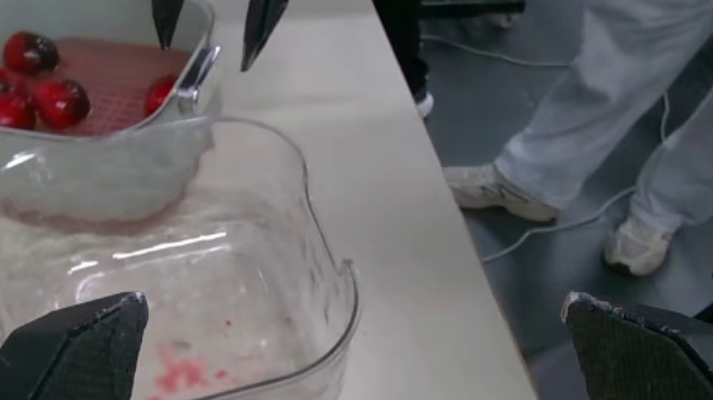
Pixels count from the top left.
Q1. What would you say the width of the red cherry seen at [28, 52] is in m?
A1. Approx. 0.031 m

